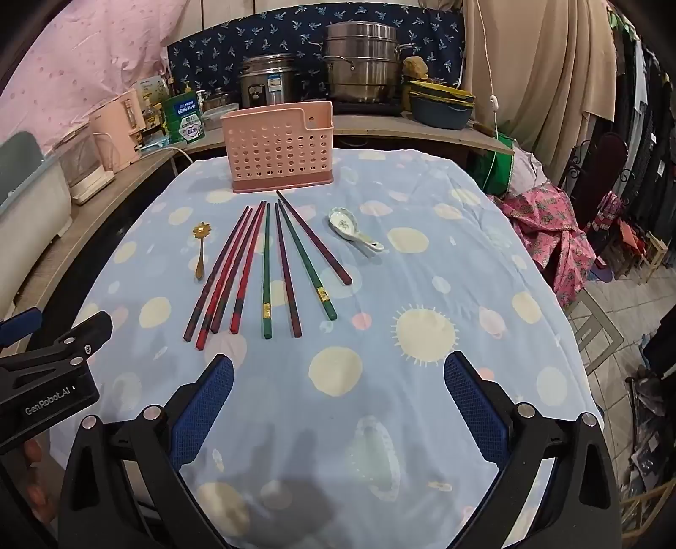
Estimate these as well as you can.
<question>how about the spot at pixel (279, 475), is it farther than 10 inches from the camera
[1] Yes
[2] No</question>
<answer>2</answer>
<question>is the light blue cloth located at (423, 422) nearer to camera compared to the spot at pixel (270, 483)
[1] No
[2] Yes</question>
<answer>1</answer>
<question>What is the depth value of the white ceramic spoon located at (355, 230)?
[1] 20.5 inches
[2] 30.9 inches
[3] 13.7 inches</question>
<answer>3</answer>
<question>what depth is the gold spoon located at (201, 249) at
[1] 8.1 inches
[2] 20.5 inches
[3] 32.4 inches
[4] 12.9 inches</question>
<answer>4</answer>
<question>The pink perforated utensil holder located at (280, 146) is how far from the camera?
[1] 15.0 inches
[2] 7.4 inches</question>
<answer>1</answer>
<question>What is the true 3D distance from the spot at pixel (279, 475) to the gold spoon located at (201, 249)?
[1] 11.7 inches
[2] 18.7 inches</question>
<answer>1</answer>
